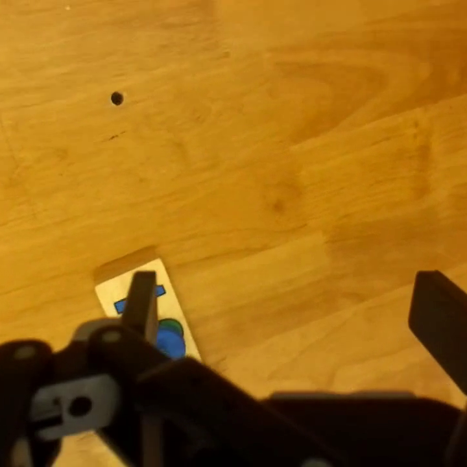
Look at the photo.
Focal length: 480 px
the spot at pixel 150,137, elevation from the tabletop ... 0 mm
